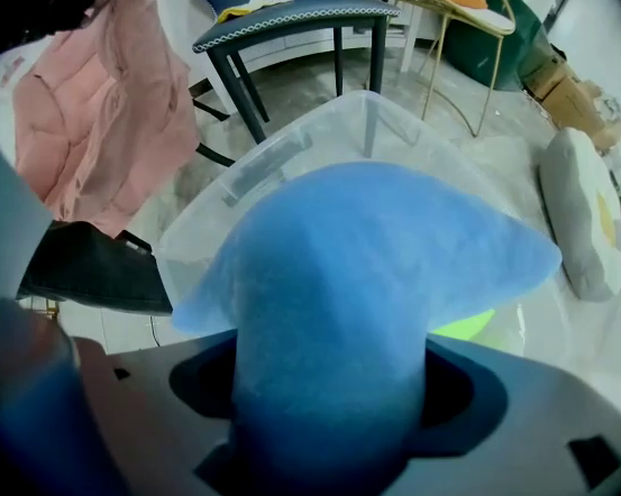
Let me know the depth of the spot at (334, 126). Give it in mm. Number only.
248

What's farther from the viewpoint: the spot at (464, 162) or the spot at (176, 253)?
spot at (176, 253)

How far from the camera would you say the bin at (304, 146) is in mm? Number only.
257

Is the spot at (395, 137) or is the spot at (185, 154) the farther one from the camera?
spot at (185, 154)

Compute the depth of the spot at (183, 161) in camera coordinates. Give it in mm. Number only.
360

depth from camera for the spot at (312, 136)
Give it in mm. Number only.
247

